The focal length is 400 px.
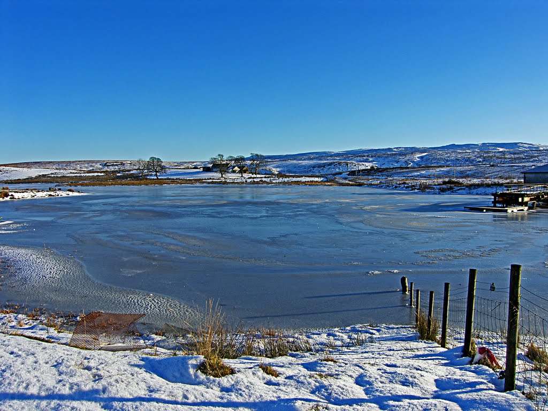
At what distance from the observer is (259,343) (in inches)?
208

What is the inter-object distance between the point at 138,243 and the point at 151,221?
230 inches

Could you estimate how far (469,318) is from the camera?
462 centimetres

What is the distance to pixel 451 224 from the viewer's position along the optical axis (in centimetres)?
1817

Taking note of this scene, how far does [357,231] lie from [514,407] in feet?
41.9

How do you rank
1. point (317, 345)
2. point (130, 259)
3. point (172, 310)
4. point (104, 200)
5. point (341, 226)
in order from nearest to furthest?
point (317, 345)
point (172, 310)
point (130, 259)
point (341, 226)
point (104, 200)

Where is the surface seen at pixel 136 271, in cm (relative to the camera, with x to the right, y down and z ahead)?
(-339, 161, 995)

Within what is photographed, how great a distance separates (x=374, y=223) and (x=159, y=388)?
16.0 m

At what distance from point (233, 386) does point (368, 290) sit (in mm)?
5422

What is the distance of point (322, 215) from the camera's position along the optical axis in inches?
848

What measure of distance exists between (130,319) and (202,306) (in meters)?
1.41

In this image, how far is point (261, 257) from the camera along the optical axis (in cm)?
1136

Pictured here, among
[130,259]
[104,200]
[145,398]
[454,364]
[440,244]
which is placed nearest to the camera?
[145,398]

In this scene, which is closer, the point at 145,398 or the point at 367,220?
the point at 145,398

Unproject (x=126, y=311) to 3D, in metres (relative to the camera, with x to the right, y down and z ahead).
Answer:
(-2.56, 1.85, 7.02)

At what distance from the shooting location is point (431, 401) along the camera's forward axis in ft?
10.9

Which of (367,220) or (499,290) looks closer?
(499,290)

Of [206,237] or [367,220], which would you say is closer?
[206,237]

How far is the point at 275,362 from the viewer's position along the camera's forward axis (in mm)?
4371

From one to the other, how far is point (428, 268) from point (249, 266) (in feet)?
14.8

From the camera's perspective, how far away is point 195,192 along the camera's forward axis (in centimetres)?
4644

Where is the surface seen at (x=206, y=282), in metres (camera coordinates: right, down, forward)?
(-1.49, 1.70, 8.93)

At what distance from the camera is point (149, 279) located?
30.1ft
